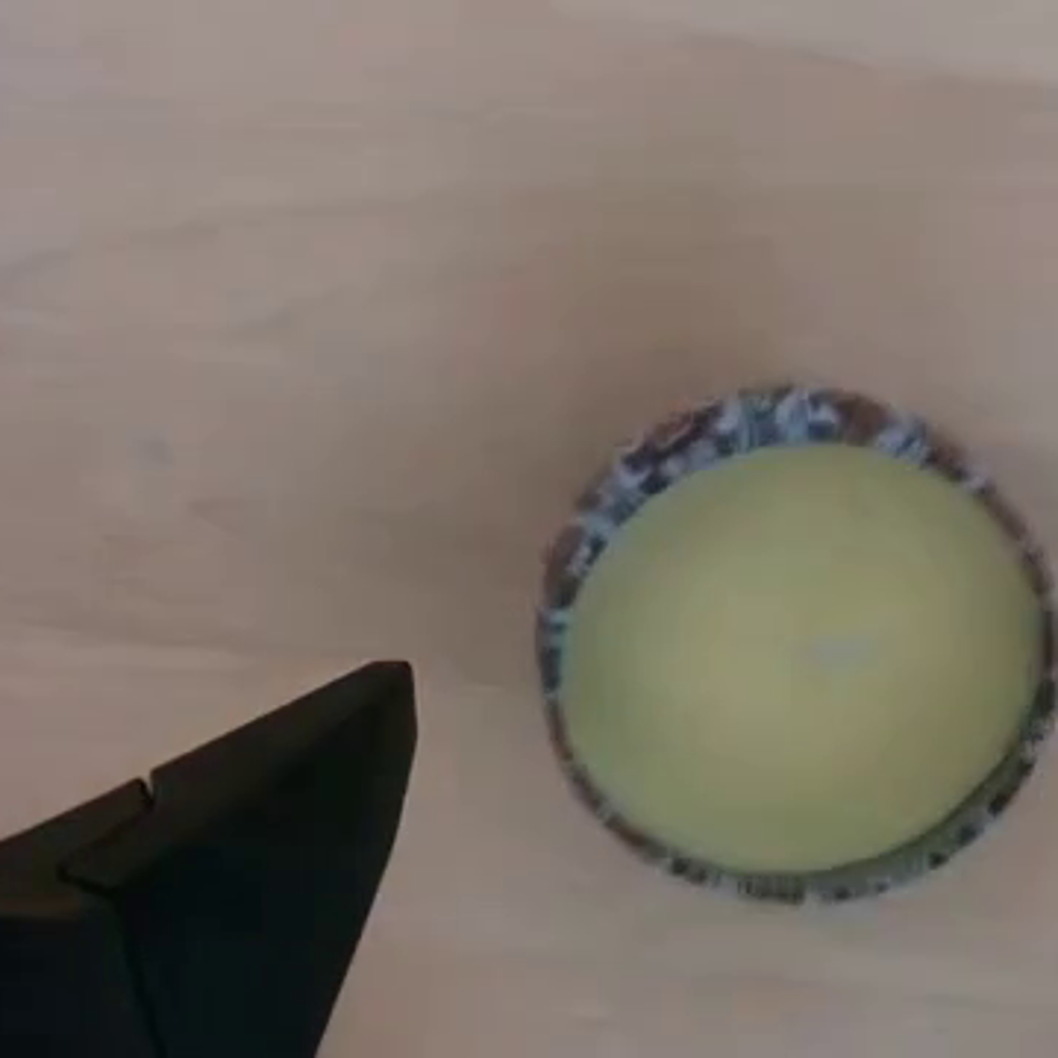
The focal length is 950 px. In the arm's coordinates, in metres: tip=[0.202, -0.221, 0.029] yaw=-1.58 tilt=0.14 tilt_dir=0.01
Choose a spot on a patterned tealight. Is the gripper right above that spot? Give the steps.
Patterned tealight: pixel (800, 630)
Spot straight below the gripper: (737, 687)
Gap right in the picture ≈ 0.007 m
Gap up in the picture ≈ 0.007 m
Picture right, in the arm's axes = (cos(yaw), sin(yaw)) = (cos(-1.58), sin(-1.58)) = (-0.009, -1.000)
Picture up, in the arm's axes = (-sin(yaw), cos(yaw)) = (1.000, -0.009)
Move = gap right · picture right + gap up · picture up = 0.007 · (-0.009, -1.000) + 0.007 · (1.000, -0.009) = (0.007, -0.007) m
Target = tip + move = (0.202, -0.221) + (0.007, -0.007) = (0.209, -0.228) m
Length of the move = √(0.007² + (-0.007)²) = 0.010 m
Lined up (within 0.02 m)? 0.010 < 0.02, so yes
